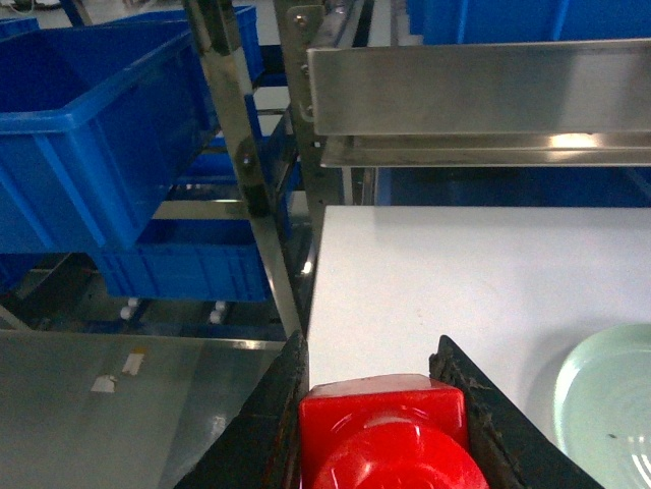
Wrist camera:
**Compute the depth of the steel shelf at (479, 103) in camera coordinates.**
around 310 mm

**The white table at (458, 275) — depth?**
around 375 mm

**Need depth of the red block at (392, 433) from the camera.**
around 68 mm

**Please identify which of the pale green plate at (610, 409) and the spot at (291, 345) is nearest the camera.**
the spot at (291, 345)

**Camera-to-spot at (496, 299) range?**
around 355 mm

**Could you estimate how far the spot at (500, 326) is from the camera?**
around 336 mm

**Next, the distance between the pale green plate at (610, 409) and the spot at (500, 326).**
around 91 mm

